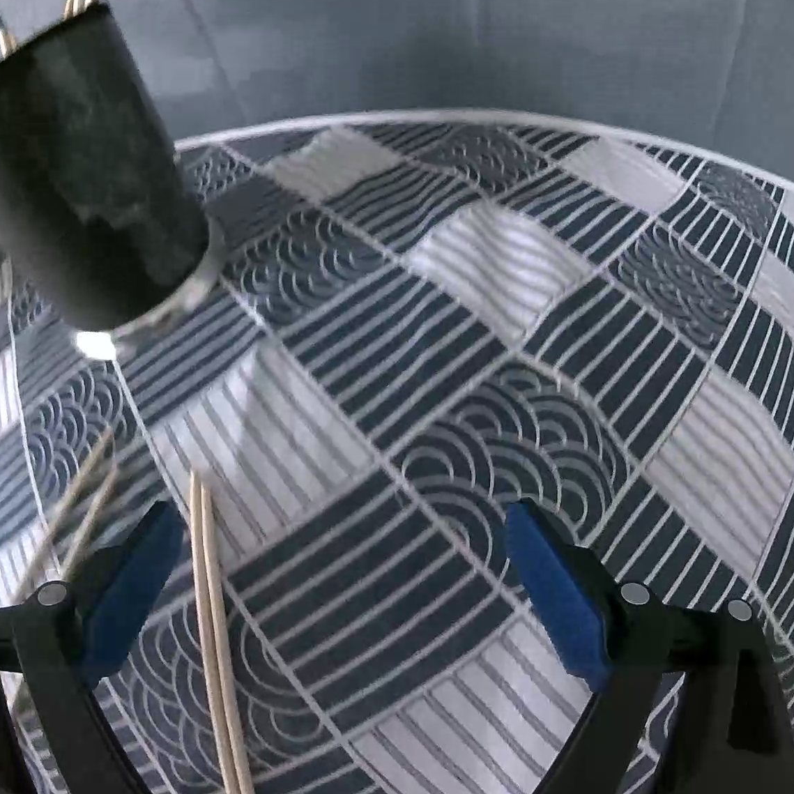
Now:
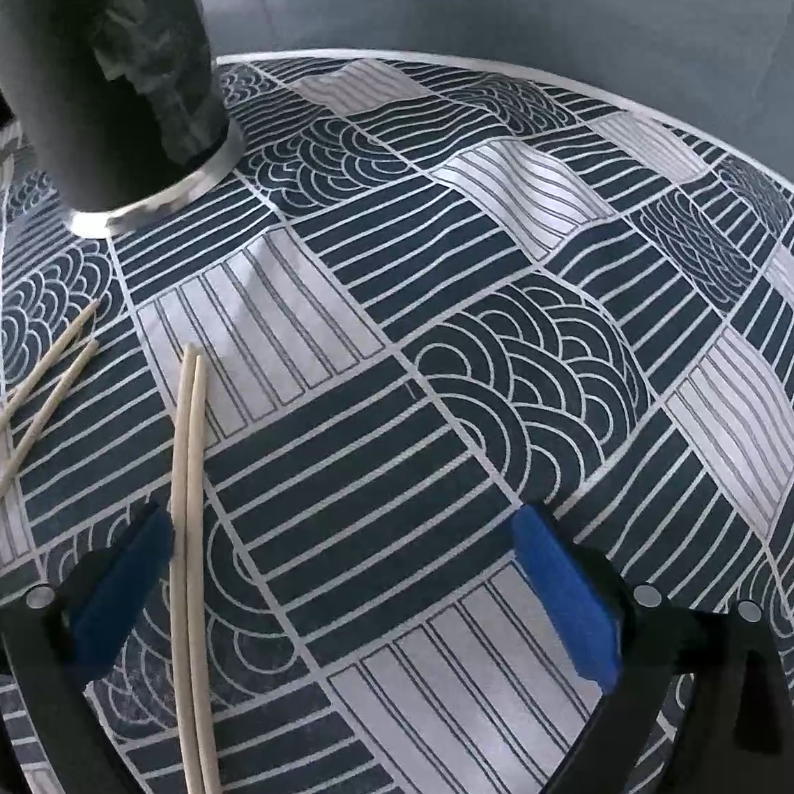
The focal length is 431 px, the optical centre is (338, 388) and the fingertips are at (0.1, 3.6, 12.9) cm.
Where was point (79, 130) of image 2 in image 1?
[67, 269]
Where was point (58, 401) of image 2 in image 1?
[94, 522]
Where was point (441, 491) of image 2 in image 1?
[432, 584]
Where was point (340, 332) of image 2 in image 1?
[333, 448]
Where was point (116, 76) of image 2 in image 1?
[90, 217]
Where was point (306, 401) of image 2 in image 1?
[309, 517]
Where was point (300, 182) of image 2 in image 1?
[282, 288]
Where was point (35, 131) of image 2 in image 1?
[26, 269]
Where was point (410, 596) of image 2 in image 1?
[412, 672]
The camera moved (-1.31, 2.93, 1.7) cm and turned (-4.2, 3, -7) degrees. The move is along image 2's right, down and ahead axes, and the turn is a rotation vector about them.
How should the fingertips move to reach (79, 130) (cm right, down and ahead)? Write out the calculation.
In image 1: (67, 269)
Lens distortion: too large to triangulate
Depth by eye ≈ 13.9 cm
Right of the camera ≈ -11.5 cm
Down from the camera ≈ -11.4 cm
From the fingertips = (right, down, depth) − fingertips = (-11.5, -11.4, 13.9) − (0.1, 3.6, 12.9) = (-11.6, -15.0, 1.0) cm
Would the fingertips close on that exact spot? no
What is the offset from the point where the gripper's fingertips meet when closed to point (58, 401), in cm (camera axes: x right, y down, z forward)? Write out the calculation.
In image 1: (94, 522)
Lens distortion: too large to triangulate
Depth by eye ≈ 14.4 cm
Right of the camera ≈ -11.1 cm
Down from the camera ≈ 0.5 cm
From the fingertips = (right, down, depth) − fingertips = (-11.1, 0.5, 14.4) − (0.1, 3.6, 12.9) = (-11.2, -3.1, 1.5) cm
Would the fingertips close on that exact spot? no
